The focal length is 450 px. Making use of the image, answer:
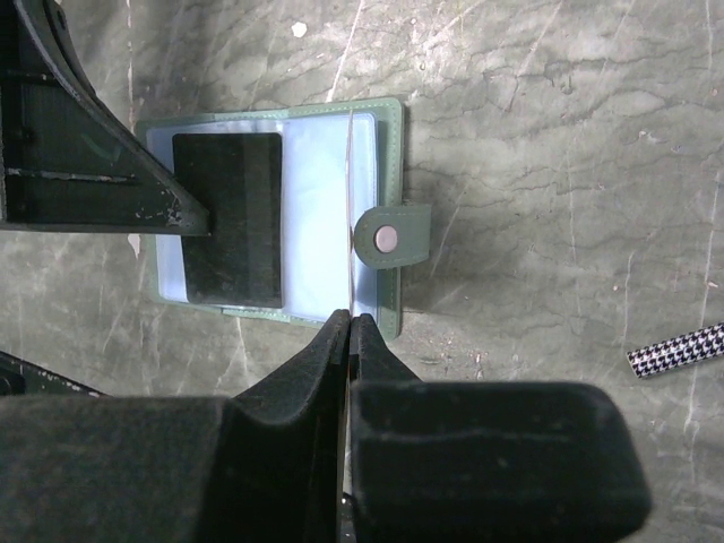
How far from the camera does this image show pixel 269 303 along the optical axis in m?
0.223

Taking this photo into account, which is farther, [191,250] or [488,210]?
[191,250]

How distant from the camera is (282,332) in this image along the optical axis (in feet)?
0.753

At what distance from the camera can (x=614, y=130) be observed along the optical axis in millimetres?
152

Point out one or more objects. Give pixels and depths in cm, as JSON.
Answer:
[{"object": "black-and-white checked strip", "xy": [677, 347], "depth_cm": 14.6}]

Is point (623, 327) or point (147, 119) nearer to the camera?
point (623, 327)

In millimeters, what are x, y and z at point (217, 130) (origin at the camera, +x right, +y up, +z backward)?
(-76, 69, -220)

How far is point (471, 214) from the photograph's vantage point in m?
0.178

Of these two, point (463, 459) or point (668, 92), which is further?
point (668, 92)

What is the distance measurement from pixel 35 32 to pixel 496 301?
0.207m

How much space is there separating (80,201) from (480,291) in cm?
17.8

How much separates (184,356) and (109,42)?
19.0 centimetres

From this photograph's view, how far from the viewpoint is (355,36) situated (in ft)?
0.622

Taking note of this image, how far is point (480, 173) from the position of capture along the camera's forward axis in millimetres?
175

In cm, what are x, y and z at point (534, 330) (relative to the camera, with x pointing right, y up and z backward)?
(6.4, -2.5, -17.4)

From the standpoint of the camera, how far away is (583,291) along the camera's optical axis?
0.164m

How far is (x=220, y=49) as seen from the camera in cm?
22.2

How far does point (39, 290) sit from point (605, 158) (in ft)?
1.235
